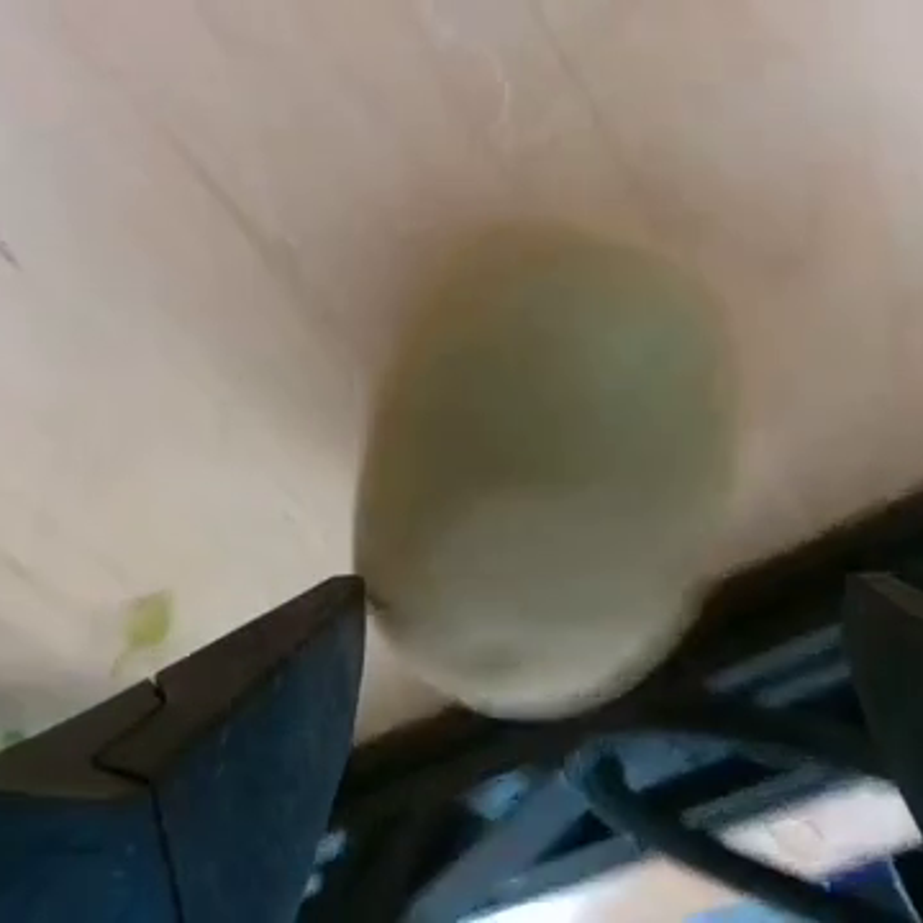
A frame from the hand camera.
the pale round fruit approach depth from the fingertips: 1.0 centimetres
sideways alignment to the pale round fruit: 0.7 centimetres to the left
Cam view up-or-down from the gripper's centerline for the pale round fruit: up
